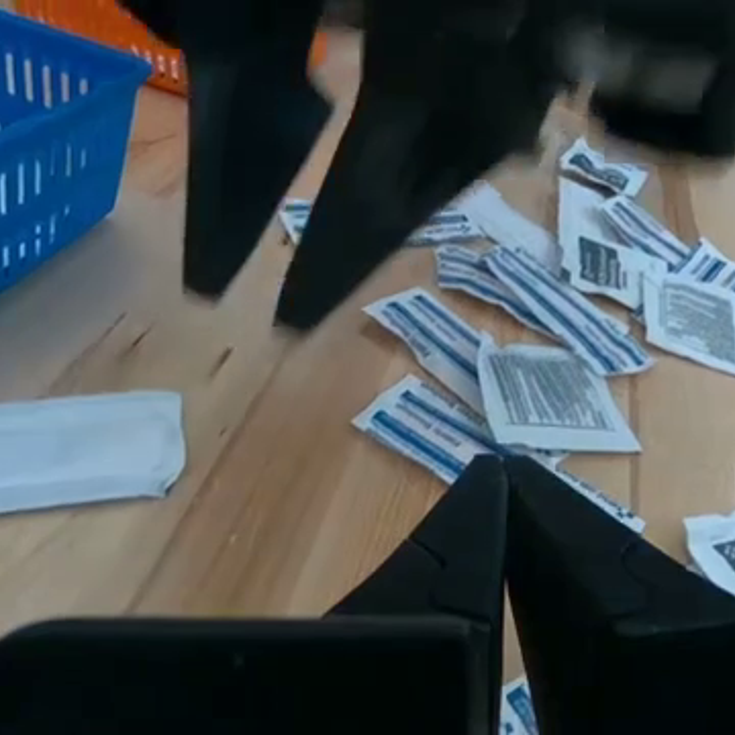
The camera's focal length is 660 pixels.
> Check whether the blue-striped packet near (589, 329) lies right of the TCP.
Yep.
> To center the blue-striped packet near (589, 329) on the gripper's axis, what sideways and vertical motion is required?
4.8 cm to the right, 2.1 cm down.
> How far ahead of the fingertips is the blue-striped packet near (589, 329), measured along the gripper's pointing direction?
About 16.6 cm.
